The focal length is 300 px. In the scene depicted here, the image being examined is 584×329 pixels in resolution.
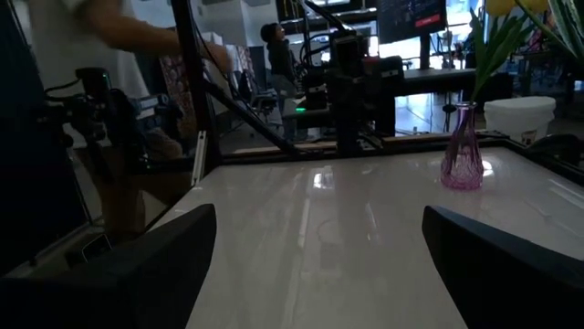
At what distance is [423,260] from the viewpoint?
13.89 inches

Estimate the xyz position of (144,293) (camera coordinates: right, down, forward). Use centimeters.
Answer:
(-3.3, 2.8, 6.5)

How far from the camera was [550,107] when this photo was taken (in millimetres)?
2124

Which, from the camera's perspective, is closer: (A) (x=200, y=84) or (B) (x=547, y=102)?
(A) (x=200, y=84)

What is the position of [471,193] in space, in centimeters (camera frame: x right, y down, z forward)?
(29.5, 4.5, 49.2)

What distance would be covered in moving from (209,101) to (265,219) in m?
0.397

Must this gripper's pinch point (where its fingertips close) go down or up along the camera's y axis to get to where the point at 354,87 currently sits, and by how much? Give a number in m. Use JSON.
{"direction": "up", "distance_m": 0.164}

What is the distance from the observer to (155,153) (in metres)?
0.876

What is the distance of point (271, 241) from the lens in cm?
42.8

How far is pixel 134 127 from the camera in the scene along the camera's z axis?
2.556 feet

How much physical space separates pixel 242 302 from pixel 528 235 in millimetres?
362

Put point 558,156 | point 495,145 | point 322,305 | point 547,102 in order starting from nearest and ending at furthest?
point 322,305 → point 558,156 → point 495,145 → point 547,102

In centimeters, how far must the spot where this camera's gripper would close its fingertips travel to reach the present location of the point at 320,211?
38.9

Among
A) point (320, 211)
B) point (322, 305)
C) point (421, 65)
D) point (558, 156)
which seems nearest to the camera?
point (322, 305)

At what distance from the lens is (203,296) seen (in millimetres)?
337

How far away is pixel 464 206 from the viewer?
0.451 m

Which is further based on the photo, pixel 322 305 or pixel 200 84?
pixel 200 84

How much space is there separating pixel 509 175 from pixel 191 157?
2.405 ft

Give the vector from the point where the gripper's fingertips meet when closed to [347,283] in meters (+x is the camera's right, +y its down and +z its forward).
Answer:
(0.049, 0.113, 0.222)

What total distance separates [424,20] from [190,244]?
4.087 ft

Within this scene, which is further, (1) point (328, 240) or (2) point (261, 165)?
(2) point (261, 165)

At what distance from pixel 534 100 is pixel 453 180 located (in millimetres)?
2402

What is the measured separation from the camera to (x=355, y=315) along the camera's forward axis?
0.288 meters

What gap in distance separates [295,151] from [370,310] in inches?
20.31

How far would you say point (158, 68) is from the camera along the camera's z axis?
3.390 m

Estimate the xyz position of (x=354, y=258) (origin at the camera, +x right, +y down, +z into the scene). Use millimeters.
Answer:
(76, 115, 371)

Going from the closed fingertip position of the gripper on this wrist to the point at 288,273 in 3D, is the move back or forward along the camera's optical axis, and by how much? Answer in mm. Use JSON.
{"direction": "forward", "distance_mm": 248}
